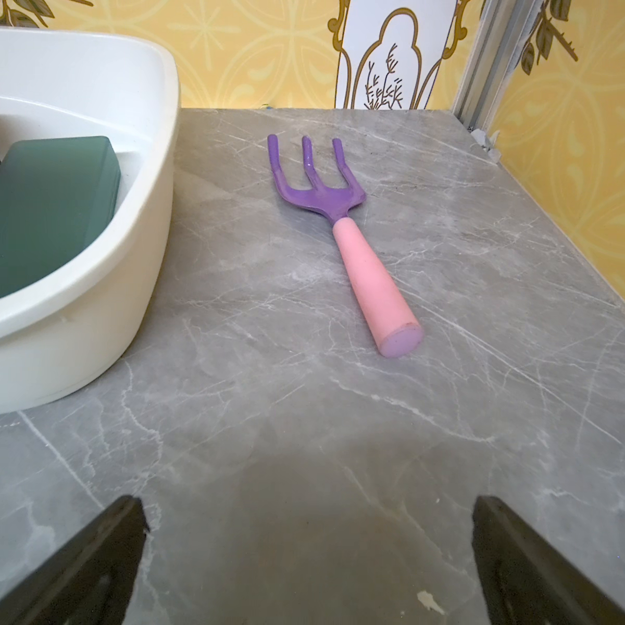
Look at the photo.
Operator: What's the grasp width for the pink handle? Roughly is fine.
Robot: 23 mm.
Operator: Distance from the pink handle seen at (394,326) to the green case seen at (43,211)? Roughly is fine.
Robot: 221 mm.
